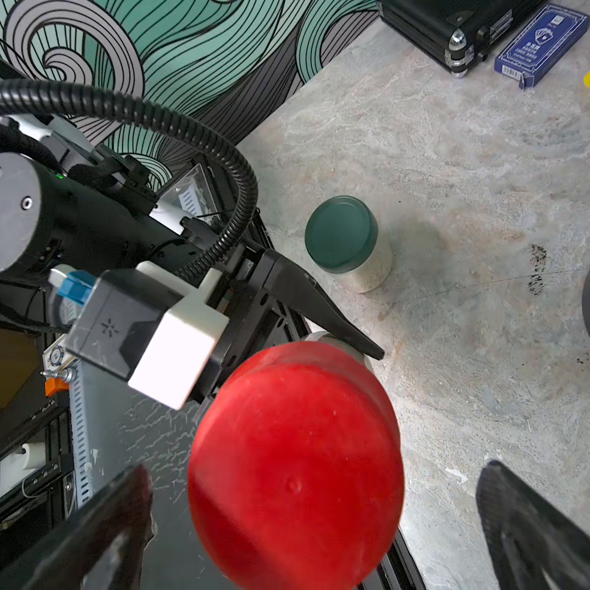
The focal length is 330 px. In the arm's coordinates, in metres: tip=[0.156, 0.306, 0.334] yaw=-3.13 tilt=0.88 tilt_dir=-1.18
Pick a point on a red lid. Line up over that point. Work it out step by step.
Red lid: at (295, 459)
Where the gripper would land: (308, 480)
Error right in the picture ≈ 0.000 m
Error up in the picture ≈ 0.006 m
Picture right, in the arm's axes = (cos(yaw), sin(yaw)) = (cos(-3.13), sin(-3.13)) = (-1.000, -0.012)
Picture up, in the arm's axes = (-sin(yaw), cos(yaw)) = (0.012, -1.000)
Move = error right · picture right + error up · picture up = 0.000 · (-1.000, -0.012) + 0.006 · (0.012, -1.000) = (0.000, -0.006) m
Goal = tip + move = (0.156, 0.306) + (0.000, -0.006) = (0.156, 0.300) m
Length of the move = √(0.000² + (-0.006)²) = 0.006 m
Lined up to begin with (within 0.02 m)? 0.006 < 0.02, so yes
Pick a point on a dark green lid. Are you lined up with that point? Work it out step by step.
Dark green lid: at (341, 230)
Where the gripper would land: (308, 480)
Error right in the picture ≈ -0.056 m (measured in the arm's xy plane; from this camera angle, the point appears right of the landing spot)
Error up in the picture ≈ 0.198 m
Picture right, in the arm's axes = (cos(yaw), sin(yaw)) = (cos(-3.13), sin(-3.13)) = (-1.000, -0.012)
Picture up, in the arm's axes = (-sin(yaw), cos(yaw)) = (0.012, -1.000)
Move = error right · picture right + error up · picture up = -0.056 · (-1.000, -0.012) + 0.198 · (0.012, -1.000) = (0.058, -0.197) m
Goal = tip + move = (0.156, 0.306) + (0.058, -0.197) = (0.214, 0.109) m
Length of the move = √(0.058² + (-0.197)²) = 0.205 m
Lined up (within 0.02 m)? 0.205 ≥ 0.02, so no
